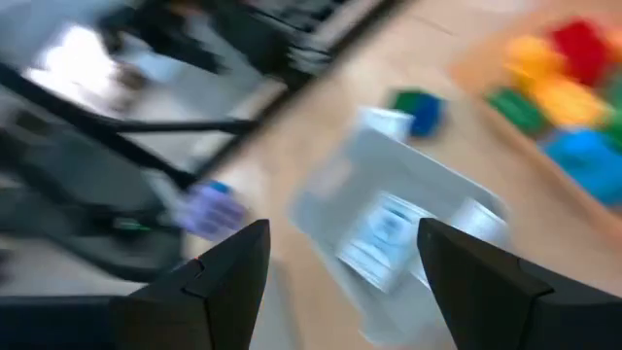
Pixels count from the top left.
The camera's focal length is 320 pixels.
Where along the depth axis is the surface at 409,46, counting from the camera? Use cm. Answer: 52.2
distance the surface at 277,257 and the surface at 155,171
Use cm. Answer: 41.7
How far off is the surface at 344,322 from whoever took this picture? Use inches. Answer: 12.9
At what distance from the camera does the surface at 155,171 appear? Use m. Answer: 0.707
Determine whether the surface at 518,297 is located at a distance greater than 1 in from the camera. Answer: Yes
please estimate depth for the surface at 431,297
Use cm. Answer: 28.0
